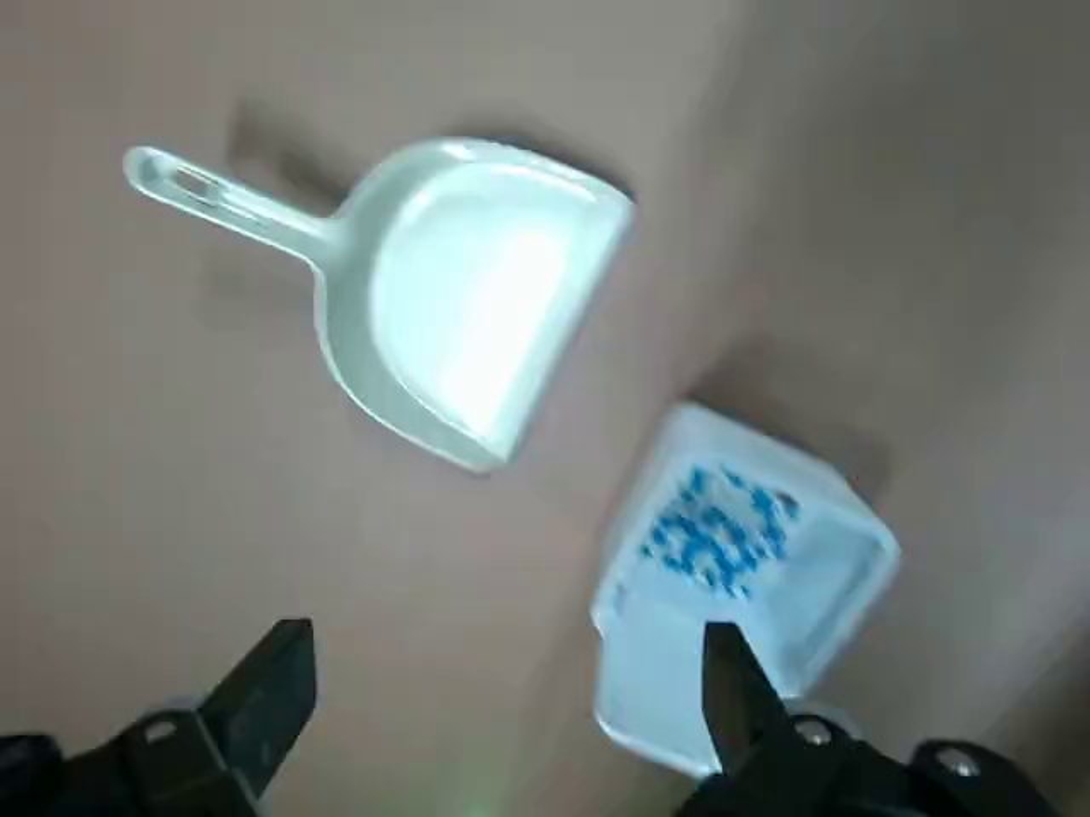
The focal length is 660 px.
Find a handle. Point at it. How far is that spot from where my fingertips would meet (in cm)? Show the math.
Where the fingertips would meet: at (513, 632), depth ≈ 15.6 cm
Handle: at (164, 177), depth ≈ 43.6 cm
Ahead = object depth − fingertip depth = 43.6 − 15.6 = 28.0 cm
Right of the fingertips ≈ -24.7 cm
Down from the fingertips ≈ -21.1 cm
Total distance = √(ahead² + right² + down²) = √(28.0² + (-24.7)² + (-21.1)²) = 42.9 cm
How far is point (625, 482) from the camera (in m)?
0.524
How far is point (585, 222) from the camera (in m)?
0.465
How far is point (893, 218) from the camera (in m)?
0.446
